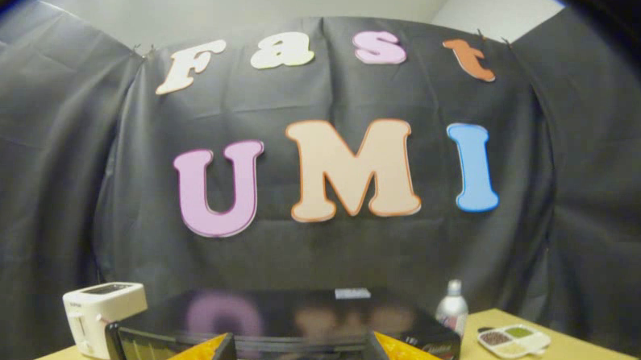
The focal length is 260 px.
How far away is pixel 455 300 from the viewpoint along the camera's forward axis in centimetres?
37.7

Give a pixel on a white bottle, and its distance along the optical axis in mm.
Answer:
(451, 308), 369 mm

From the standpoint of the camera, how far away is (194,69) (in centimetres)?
88.7

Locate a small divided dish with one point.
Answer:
(514, 340)

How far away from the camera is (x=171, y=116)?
0.812 metres

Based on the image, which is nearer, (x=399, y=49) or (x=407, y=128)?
(x=407, y=128)

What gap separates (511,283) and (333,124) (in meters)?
0.791

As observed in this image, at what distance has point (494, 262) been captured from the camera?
629 mm

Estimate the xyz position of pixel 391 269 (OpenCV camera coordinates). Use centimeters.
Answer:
(18.9, 25.8, 63.0)

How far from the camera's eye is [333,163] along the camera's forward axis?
0.701m

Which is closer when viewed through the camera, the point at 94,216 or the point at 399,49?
the point at 94,216

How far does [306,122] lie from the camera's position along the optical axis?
0.742m

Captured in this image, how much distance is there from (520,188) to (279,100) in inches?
32.14

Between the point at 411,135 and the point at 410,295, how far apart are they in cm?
50.9

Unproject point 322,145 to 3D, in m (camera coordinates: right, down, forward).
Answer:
(0.005, -0.110, 0.717)

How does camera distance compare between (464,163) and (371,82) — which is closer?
(464,163)

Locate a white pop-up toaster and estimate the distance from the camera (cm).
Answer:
(103, 316), 28.9 cm

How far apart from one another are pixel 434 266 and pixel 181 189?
77.0cm

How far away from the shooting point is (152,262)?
0.659 m

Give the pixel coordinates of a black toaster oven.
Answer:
[297,312]

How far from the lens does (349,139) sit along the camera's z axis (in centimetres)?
72.1

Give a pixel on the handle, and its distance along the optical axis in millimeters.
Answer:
[297, 358], 152 millimeters
